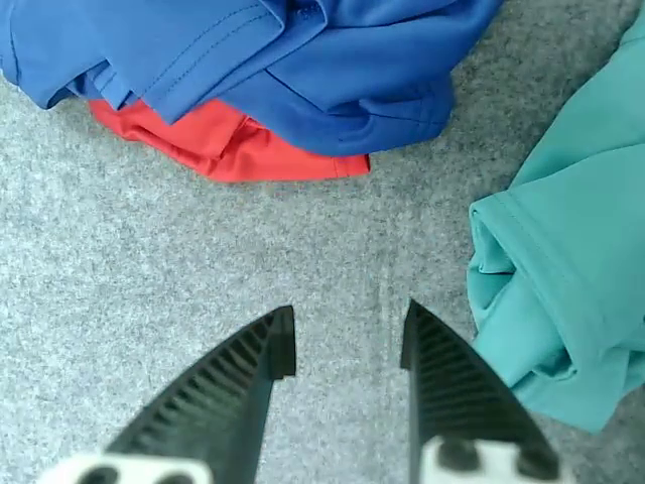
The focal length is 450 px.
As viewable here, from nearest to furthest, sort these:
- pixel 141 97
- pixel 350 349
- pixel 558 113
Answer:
pixel 141 97, pixel 558 113, pixel 350 349

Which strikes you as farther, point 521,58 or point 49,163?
point 49,163

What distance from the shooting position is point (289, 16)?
7.12 inches

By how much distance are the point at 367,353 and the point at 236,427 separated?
6.95 inches

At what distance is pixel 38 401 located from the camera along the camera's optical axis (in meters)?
0.286

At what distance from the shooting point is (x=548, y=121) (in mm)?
231

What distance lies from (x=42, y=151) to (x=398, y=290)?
22.1 cm

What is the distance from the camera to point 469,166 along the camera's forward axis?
238mm

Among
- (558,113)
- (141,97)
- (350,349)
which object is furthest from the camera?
(350,349)

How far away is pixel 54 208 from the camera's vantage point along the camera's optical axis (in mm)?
270

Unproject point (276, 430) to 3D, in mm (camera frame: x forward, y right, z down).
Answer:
(267, -26, 109)

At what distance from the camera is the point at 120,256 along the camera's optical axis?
0.879 feet

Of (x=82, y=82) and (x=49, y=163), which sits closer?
(x=82, y=82)

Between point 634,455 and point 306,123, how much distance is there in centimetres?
24.6

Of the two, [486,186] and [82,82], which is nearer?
[82,82]

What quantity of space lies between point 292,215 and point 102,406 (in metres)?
0.168

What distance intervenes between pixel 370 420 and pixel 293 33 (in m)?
0.203

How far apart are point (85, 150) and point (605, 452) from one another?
1.096 feet

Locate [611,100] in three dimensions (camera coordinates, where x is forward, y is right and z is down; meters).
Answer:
(0.208, 0.133, -0.065)

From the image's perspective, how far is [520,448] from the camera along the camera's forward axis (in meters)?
0.078

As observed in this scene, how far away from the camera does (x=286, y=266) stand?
0.838 feet

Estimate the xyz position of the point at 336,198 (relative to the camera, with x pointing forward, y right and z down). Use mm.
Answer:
(248, 8, -25)

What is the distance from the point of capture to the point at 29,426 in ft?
0.947
